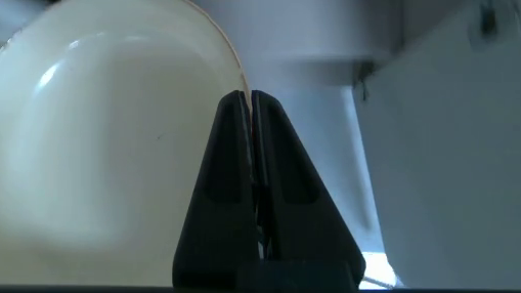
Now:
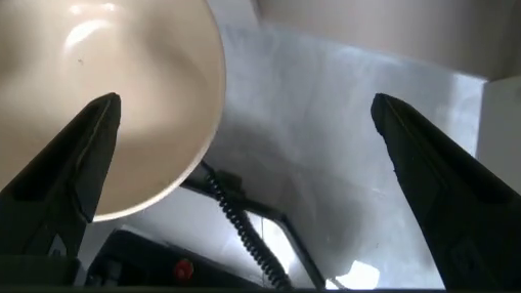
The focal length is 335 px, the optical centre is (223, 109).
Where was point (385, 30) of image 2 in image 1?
[272, 75]
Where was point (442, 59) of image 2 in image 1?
[315, 85]
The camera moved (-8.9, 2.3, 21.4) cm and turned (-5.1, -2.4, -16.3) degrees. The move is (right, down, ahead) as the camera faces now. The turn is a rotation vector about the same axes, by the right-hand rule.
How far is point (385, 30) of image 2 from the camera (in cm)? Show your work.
Match in image 1: (272, 75)
Lens distortion: small
Without the rotation = (272, 75) rotated by (5.1, 2.4, 16.3) degrees = (299, 62)
Parallax in x = 299 - 385 = -86 px
Pixels from centre = 299 - 223 = 76 px
Depth = (focal length * move right - pixels from centre * move ahead) / parallax = (335 * (-8.9) - 76 * 21.4) / (-86) = (-2981.5 - 1626.4) / (-86) = -4607.9 / (-86) = 53.6 cm
